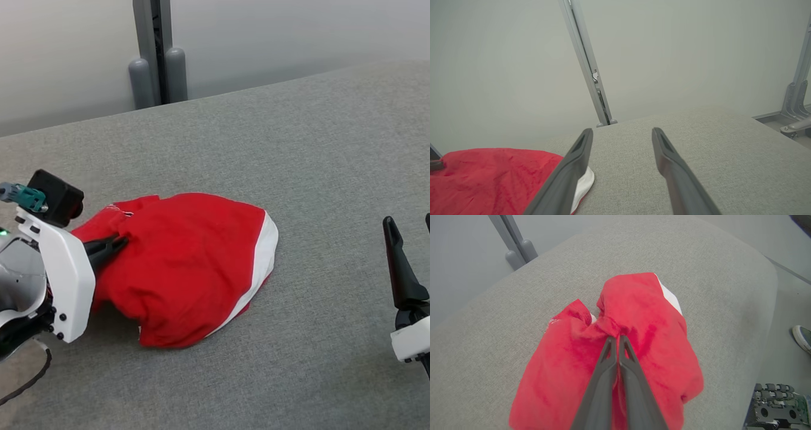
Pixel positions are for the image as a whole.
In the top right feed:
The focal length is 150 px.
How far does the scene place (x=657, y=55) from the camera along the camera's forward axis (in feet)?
2.153

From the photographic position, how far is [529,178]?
0.665 feet

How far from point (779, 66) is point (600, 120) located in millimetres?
940

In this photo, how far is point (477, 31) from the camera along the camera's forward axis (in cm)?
56.9

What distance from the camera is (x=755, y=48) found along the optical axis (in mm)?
650

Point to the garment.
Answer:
[489, 176]

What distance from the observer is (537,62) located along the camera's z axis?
63.3cm

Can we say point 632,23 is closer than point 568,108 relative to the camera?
Yes

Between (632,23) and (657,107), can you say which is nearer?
(632,23)

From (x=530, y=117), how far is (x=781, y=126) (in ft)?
4.353

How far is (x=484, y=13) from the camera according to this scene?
1.796 ft

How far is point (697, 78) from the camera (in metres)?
0.699

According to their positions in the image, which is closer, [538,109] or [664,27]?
[664,27]

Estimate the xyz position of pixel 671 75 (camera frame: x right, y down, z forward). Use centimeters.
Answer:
(25.0, -14.4, 69.3)

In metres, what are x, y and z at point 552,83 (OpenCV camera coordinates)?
(-0.307, -0.105, 0.672)

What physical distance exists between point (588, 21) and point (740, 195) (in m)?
0.684

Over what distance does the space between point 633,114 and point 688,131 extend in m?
0.445

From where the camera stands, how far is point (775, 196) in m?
0.166
